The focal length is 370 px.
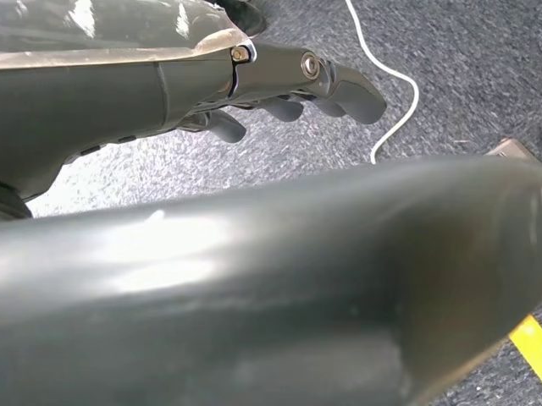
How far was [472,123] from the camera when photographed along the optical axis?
68.8 centimetres

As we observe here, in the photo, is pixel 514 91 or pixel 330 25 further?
pixel 330 25

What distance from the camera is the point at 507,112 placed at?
2.176 ft

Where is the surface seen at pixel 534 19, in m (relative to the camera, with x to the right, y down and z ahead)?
(0.523, -0.365, 0.700)

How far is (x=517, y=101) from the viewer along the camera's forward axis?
0.663 meters

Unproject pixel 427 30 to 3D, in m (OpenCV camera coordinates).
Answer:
(0.350, -0.388, 0.805)

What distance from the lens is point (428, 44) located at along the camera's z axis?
31.13 inches

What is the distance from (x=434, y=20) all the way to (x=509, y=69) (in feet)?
0.697

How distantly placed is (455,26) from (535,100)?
0.811 feet

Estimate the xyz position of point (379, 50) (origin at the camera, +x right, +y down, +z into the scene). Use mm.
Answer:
(254, -356, 844)

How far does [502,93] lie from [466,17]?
213 mm

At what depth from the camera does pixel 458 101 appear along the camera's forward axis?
28.15 inches

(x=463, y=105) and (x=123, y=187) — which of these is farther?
(x=123, y=187)

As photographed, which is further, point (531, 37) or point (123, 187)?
point (123, 187)

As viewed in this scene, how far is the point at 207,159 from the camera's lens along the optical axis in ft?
3.206

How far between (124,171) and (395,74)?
2.630 feet

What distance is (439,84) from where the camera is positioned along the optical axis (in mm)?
746

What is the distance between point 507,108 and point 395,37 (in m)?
0.310

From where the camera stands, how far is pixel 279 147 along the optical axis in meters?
0.879

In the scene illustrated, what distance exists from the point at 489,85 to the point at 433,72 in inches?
4.51

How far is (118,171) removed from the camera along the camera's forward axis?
112.8cm
